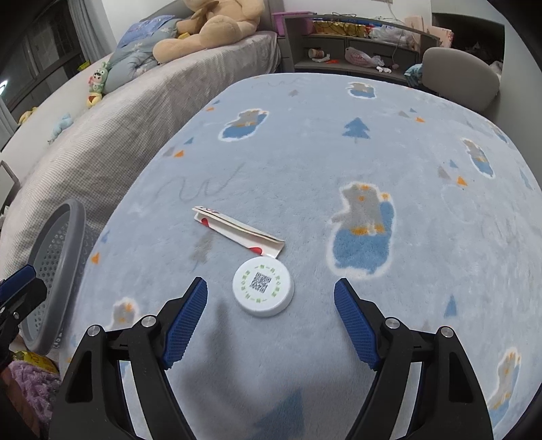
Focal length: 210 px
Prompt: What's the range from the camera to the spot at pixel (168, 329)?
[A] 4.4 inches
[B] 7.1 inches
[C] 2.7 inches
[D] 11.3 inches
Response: C

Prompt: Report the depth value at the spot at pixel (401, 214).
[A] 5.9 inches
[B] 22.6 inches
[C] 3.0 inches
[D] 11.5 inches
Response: A

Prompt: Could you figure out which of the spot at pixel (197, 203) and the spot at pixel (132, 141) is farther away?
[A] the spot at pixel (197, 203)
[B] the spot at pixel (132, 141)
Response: B

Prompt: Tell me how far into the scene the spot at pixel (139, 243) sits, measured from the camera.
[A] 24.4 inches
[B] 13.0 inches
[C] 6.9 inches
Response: C

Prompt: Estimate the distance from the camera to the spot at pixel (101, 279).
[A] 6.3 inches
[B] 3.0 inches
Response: A

